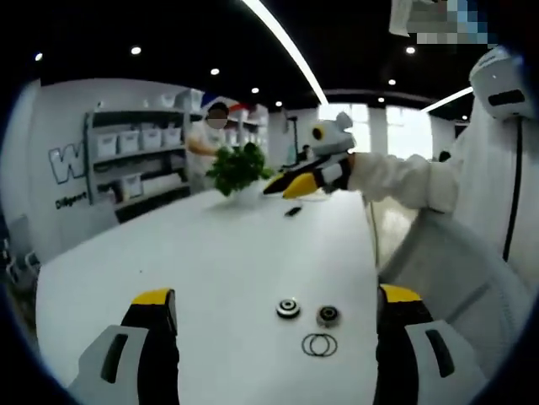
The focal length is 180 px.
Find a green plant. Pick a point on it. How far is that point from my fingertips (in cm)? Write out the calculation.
Where the fingertips would meet: at (278, 291), depth ≈ 11.6 cm
Green plant: at (237, 168), depth ≈ 83.4 cm
Forward = object depth - fingertip depth = 83.4 - 11.6 = 71.8 cm
Right of the fingertips ≈ -17.9 cm
Down from the fingertips ≈ -24.6 cm
Straight-line distance = sqrt(forward^2 + right^2 + down^2) = sqrt(71.8^2 + (-17.9)^2 + (-24.6)^2) = 78.0 cm
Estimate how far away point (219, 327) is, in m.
0.252
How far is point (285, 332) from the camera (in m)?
0.245
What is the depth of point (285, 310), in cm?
27.5
